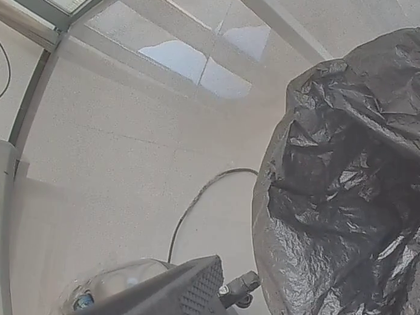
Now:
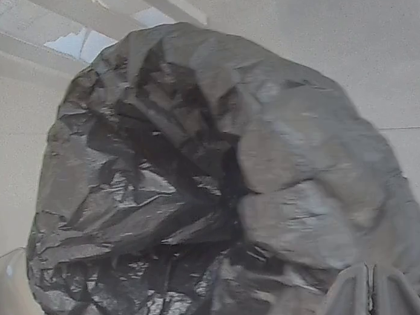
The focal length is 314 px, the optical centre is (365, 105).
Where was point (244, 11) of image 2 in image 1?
hidden
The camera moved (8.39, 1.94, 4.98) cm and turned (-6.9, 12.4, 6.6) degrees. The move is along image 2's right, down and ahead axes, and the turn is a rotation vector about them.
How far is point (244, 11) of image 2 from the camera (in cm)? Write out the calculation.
In image 1: hidden, so can't triangulate
Estimated depth ≈ 44.5 cm
